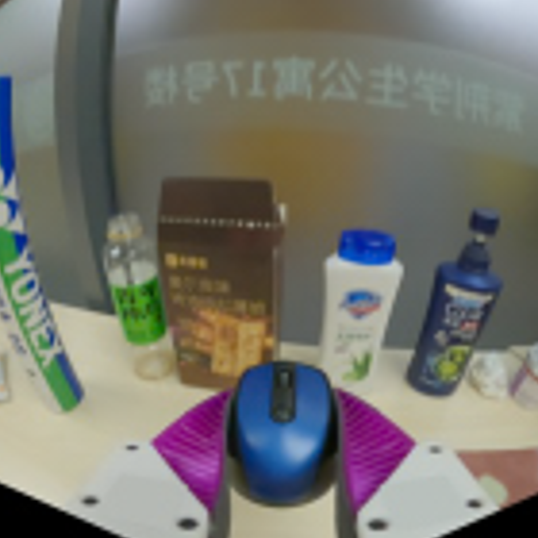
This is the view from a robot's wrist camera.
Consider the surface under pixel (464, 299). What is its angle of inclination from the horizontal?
86 deg
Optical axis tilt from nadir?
63 deg
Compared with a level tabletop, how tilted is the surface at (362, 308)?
90 deg
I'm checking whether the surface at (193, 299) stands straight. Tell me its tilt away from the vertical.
0 deg
